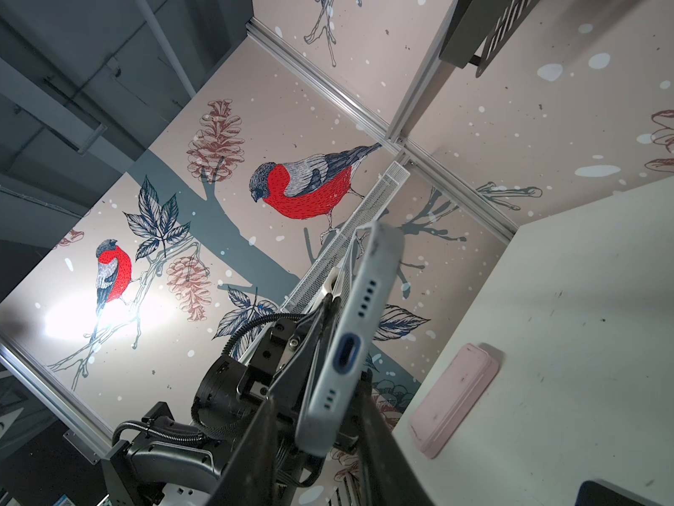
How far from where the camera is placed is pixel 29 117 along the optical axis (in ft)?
6.771

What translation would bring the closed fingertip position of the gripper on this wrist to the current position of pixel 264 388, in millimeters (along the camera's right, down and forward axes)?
(-51, 50, 127)

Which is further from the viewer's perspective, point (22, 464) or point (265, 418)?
point (22, 464)

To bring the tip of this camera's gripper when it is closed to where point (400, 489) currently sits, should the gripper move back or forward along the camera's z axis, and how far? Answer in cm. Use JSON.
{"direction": "back", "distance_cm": 3.3}

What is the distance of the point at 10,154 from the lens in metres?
2.091

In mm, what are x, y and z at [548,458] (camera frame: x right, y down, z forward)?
(250, 228, 361)

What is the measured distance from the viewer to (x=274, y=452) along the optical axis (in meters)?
0.087

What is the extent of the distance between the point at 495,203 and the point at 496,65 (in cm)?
35.1

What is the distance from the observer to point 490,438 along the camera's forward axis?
1.458 ft

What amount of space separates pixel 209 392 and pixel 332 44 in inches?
30.57

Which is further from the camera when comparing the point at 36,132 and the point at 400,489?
the point at 36,132

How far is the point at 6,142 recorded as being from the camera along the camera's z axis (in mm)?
2029

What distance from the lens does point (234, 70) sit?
821 millimetres

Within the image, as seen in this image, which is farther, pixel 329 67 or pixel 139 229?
pixel 329 67

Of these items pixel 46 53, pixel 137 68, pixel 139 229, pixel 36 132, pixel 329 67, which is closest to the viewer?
pixel 139 229

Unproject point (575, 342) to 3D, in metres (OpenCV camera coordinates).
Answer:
(0.335, 0.118, 0.431)

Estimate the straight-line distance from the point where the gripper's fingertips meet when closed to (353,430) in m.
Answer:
0.126

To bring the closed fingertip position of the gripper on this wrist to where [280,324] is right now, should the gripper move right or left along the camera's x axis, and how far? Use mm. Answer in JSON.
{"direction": "left", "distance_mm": 45}

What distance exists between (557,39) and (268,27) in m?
0.717

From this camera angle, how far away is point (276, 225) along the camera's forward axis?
0.784m

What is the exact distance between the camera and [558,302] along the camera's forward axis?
0.507 m

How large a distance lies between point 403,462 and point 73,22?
3.241 m

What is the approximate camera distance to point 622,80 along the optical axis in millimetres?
446

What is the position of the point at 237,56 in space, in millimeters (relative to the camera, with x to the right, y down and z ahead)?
(-302, -549, 826)

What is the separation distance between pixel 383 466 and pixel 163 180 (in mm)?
891

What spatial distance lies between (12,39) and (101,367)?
2.536 metres

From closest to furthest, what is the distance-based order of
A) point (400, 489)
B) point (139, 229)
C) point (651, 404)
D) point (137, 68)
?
point (400, 489) < point (651, 404) < point (139, 229) < point (137, 68)
